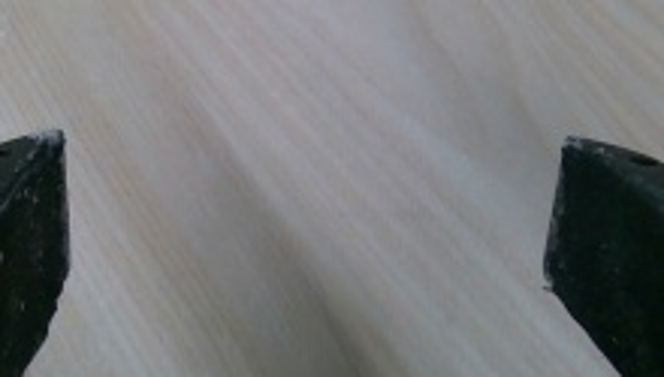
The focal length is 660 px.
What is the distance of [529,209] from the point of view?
0.548 feet

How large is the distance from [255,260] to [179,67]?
0.179 feet

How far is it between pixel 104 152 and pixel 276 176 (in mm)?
44

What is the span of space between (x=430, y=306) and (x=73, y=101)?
10.2 centimetres

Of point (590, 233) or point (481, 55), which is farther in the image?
point (481, 55)

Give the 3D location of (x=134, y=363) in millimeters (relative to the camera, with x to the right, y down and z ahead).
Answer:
(-45, 40, 150)

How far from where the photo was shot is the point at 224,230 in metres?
0.159

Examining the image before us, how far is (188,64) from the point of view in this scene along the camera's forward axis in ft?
0.554

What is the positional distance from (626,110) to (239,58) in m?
0.099

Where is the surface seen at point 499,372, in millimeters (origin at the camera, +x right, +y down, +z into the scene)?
(36, 41, 157)

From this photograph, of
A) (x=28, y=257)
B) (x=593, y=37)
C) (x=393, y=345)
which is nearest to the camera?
(x=28, y=257)

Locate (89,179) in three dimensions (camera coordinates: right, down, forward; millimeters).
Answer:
(-61, -2, 159)

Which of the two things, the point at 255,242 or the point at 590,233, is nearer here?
the point at 590,233

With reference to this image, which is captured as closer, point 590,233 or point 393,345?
point 590,233

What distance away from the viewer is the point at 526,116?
6.82 inches

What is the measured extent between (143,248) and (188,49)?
5.4 cm

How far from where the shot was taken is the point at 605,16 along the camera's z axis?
183 millimetres

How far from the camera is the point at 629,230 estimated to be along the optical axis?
0.086 metres

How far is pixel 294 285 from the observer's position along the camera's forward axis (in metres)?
0.158

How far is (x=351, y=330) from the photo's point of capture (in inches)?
6.17

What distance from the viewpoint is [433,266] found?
0.162 m

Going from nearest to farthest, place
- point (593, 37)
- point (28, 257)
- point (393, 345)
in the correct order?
1. point (28, 257)
2. point (393, 345)
3. point (593, 37)

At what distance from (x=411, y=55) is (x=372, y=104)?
0.69 inches
